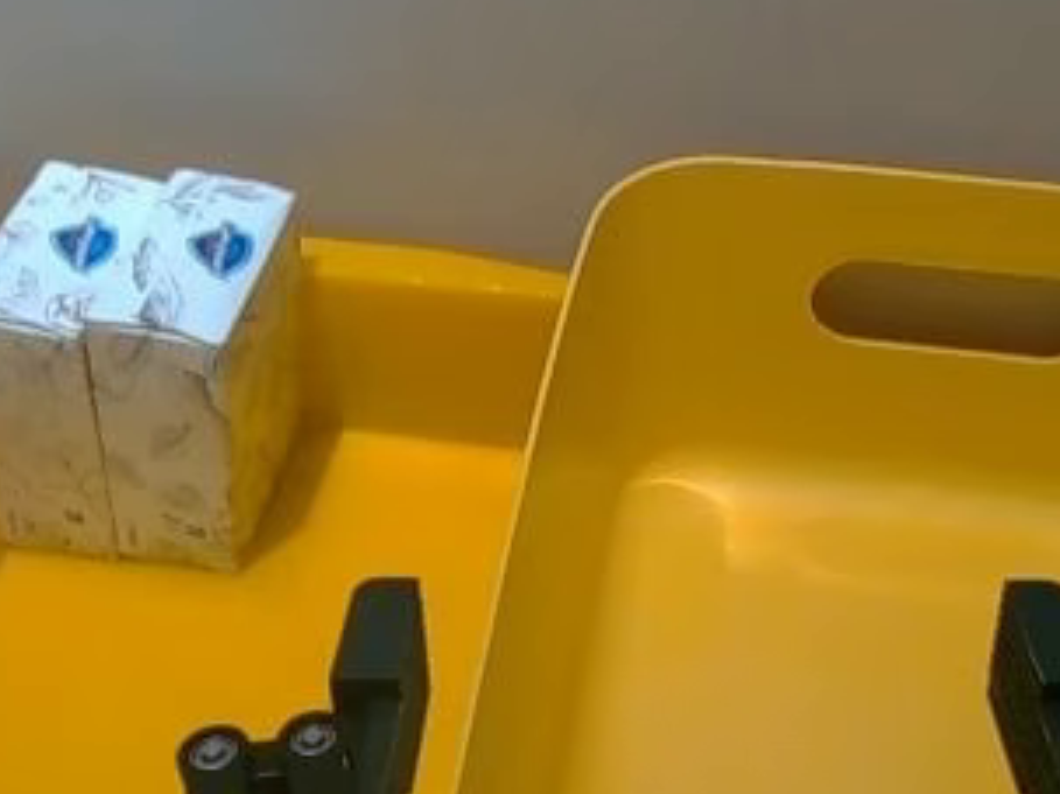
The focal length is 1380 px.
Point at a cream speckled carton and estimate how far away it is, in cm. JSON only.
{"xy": [190, 351], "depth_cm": 33.4}
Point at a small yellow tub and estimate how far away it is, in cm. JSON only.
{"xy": [851, 400], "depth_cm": 41.0}
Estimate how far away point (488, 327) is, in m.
0.401
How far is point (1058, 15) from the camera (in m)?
0.330
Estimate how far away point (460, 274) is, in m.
0.397
